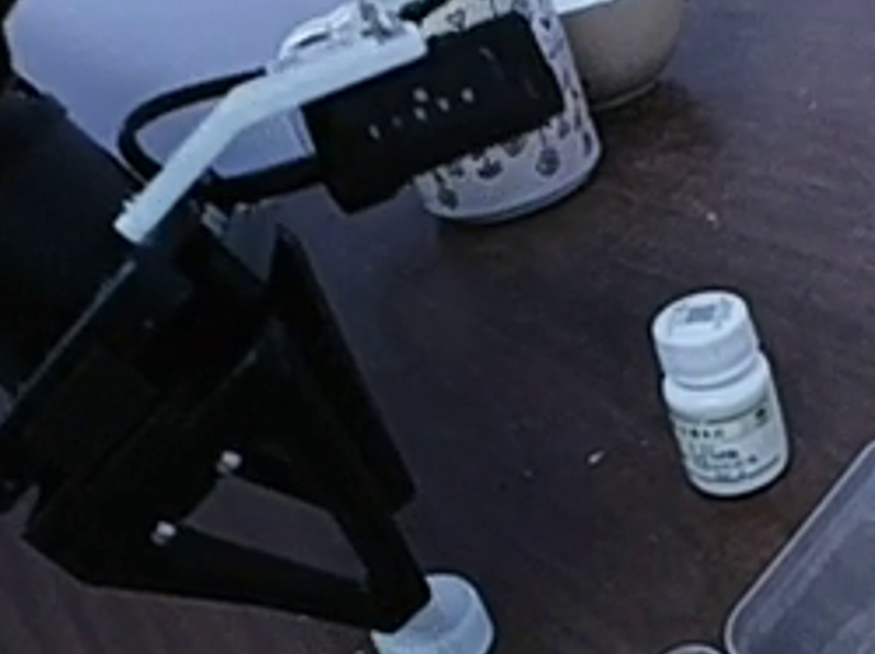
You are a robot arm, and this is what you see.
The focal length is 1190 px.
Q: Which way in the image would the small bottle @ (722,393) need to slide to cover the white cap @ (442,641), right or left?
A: left
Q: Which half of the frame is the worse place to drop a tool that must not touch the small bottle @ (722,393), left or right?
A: right
